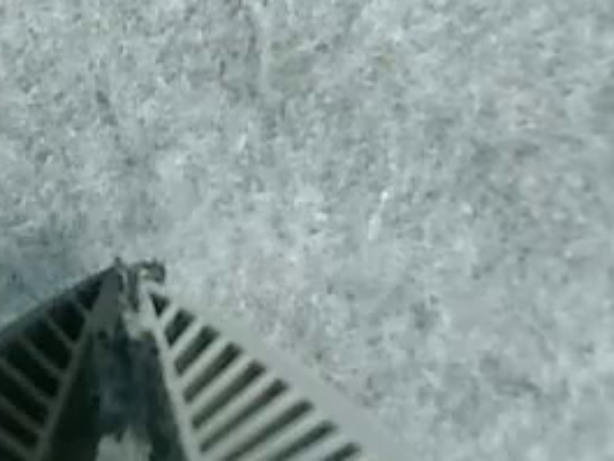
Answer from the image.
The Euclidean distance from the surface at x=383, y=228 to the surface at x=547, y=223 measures 2.1 cm.
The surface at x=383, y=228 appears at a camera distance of 14.1 cm.
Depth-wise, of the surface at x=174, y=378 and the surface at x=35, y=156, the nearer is the surface at x=174, y=378.
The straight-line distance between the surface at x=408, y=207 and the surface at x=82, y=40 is 5.0 cm.
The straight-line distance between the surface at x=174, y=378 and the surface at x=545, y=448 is 5.4 cm.
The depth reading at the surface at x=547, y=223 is 14.1 cm.
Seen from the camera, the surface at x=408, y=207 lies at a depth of 14.1 cm.
